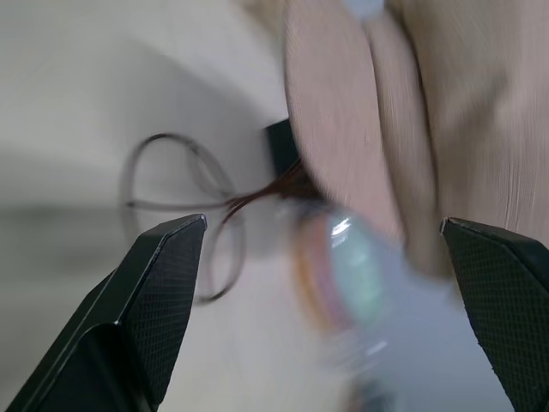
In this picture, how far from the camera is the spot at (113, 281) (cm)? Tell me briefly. 6.5 centimeters from the camera.
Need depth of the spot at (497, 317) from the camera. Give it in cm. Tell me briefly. Approximately 7.7 centimeters.
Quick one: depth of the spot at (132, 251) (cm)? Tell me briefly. Around 7.3 centimeters.
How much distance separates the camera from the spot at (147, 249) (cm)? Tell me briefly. Approximately 7.3 centimeters.
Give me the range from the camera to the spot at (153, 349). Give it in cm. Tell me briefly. It's roughly 6.7 centimeters from the lens.
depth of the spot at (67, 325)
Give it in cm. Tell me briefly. Around 5.8 centimeters.
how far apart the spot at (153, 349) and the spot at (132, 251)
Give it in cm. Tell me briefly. Looks like 2.1 centimeters.
